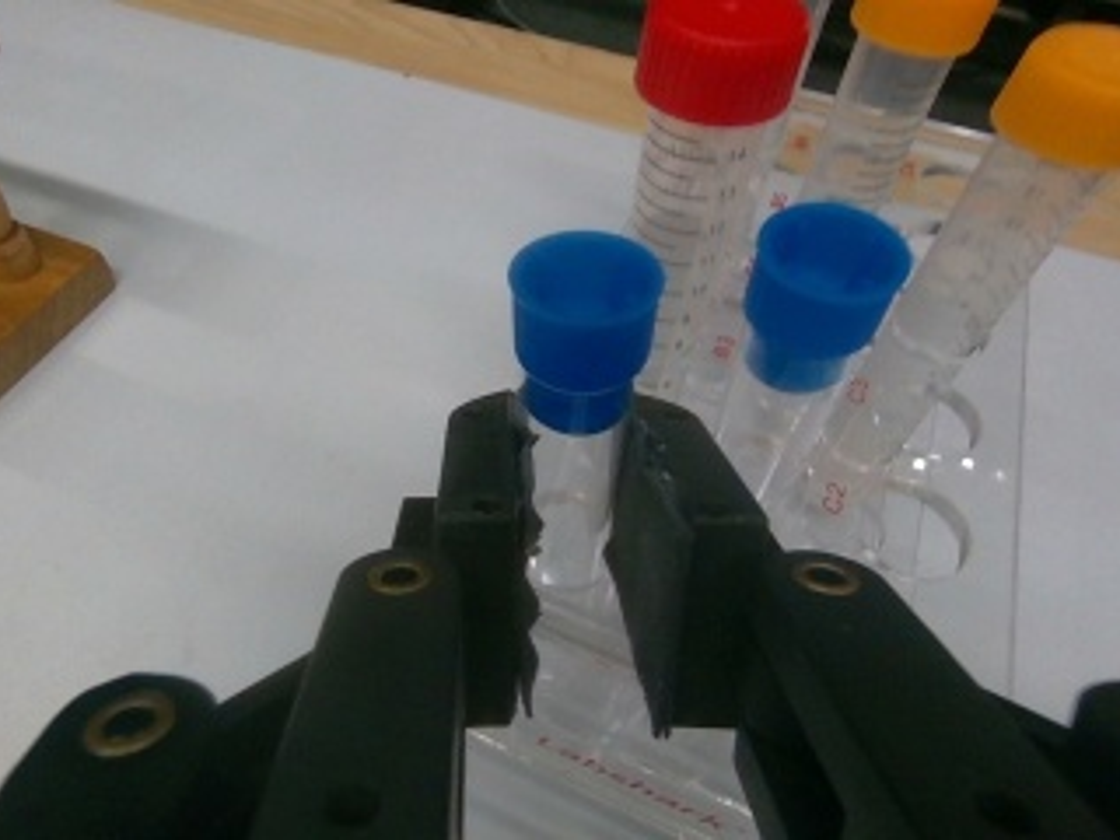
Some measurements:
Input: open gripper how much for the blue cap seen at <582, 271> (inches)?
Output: I'd put it at 0.5 in.
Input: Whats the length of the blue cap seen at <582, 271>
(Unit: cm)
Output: Approximately 2.0 cm.
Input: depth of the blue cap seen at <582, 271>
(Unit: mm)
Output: It's about 69 mm away.
